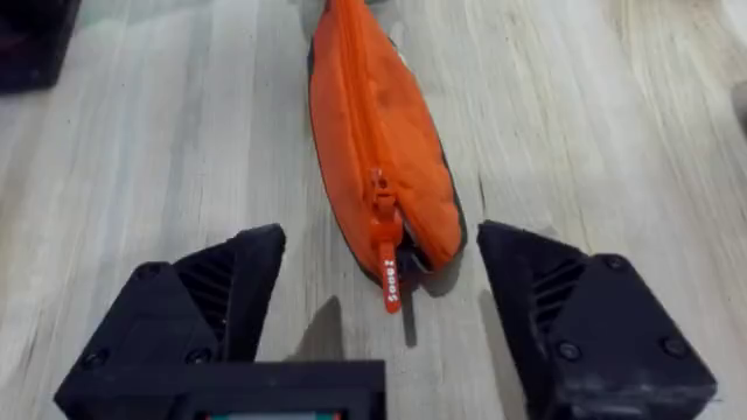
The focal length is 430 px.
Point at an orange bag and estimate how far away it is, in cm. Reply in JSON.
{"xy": [385, 169], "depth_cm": 23.5}
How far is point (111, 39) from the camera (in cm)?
42.6
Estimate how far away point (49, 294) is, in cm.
32.1
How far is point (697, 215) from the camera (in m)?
0.293
